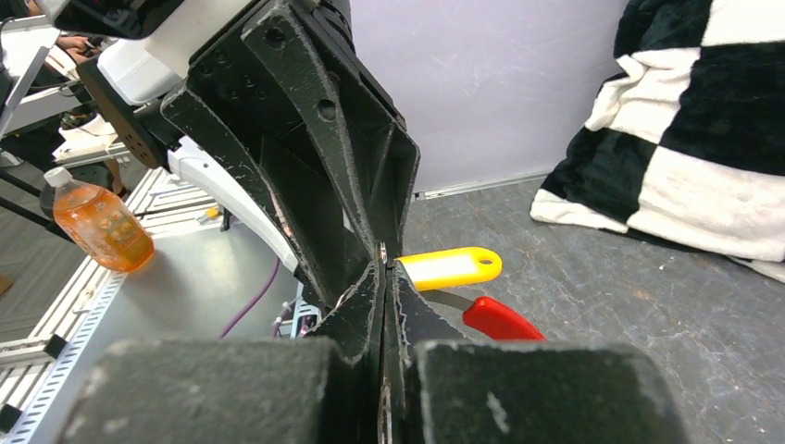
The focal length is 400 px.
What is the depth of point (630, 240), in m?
0.564
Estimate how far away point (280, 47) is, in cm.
15.4
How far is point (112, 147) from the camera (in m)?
1.090
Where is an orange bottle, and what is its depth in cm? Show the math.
Position in the image: (93, 216)
Edge pixels: (73, 239), (117, 197)
Size in the image = √((117 - 73)² + (239 - 197)²) = 61 px
Physical size ≈ 9.6 cm
Depth = focal length · physical size / size in the image = 400 · 9.6 / 61 = 63.0 cm
